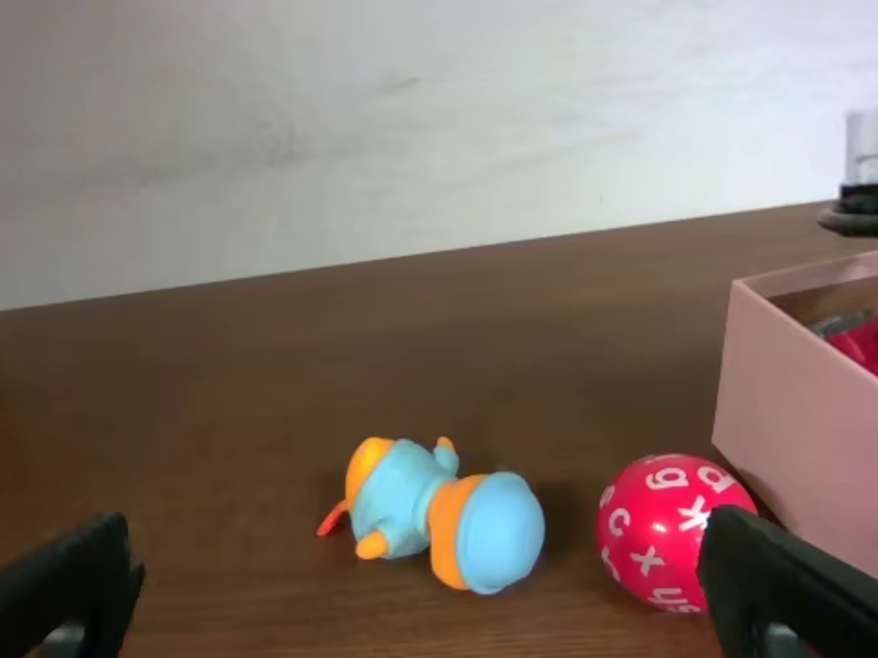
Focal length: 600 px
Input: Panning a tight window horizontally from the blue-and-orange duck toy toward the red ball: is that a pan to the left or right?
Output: Right.
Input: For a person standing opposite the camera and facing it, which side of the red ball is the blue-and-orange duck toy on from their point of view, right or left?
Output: Right.
